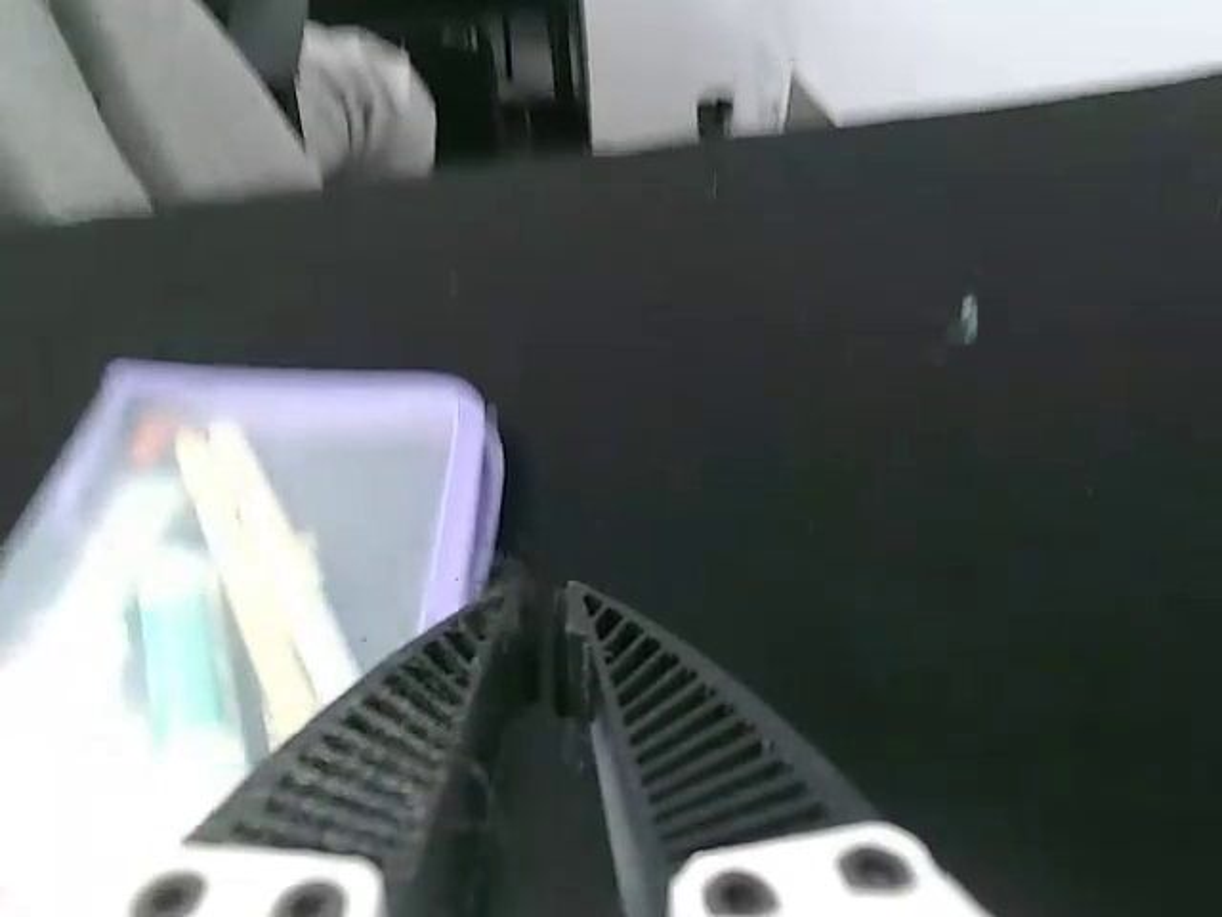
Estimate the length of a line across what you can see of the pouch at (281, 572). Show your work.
True span: about 2.5 cm
Opposite edges: (224, 591), (315, 561)
Apparent span = sqrt((315 - 224)^2 + (591 - 561)^2) = 96 px
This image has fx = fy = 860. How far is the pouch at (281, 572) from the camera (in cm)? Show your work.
Depth = focal length * true span / apparent span = 860 * 2.5 / 96 = 22.4 cm
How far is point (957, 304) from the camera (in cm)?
28.0
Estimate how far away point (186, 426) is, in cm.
28.2
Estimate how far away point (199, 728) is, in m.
0.215
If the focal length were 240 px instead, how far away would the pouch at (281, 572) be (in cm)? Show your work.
Depth = focal length * true span / apparent span = 240 * 2.5 / 96 = 6.2 cm
